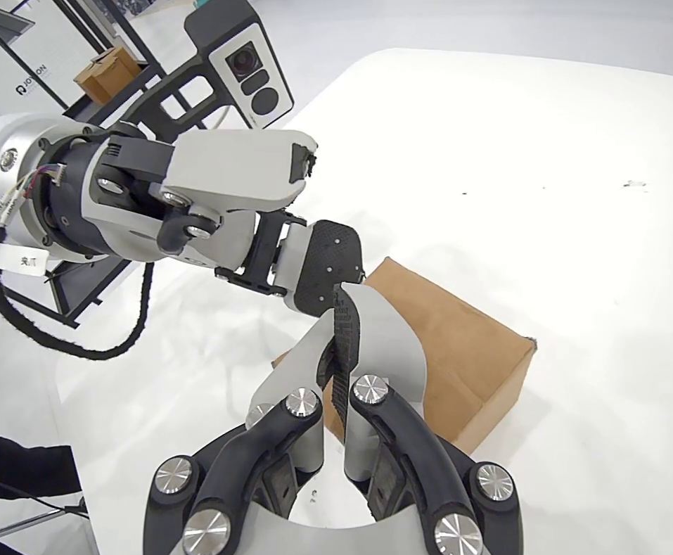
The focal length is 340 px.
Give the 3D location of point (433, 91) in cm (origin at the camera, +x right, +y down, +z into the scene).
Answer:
(10.4, -20.5, 37.4)

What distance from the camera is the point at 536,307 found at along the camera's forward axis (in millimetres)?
204

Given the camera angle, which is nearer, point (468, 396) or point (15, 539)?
point (468, 396)

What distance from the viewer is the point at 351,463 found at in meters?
0.088

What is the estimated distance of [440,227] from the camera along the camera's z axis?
0.268 m

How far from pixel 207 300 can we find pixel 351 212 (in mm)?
161

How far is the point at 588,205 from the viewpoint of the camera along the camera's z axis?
0.745ft

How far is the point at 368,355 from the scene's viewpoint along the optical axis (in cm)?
9.6

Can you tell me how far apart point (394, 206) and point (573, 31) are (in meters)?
1.700

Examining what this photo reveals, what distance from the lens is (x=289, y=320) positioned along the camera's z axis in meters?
0.277

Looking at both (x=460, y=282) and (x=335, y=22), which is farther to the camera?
(x=335, y=22)

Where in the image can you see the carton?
(472,351)

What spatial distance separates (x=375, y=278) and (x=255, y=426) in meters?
0.107

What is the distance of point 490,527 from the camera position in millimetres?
58

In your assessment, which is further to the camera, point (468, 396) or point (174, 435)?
point (174, 435)

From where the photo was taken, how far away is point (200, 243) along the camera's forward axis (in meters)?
0.158

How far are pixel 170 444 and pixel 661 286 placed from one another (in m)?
0.353

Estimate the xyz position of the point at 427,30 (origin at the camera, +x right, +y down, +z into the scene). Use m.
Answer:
(0.456, -1.263, 1.731)
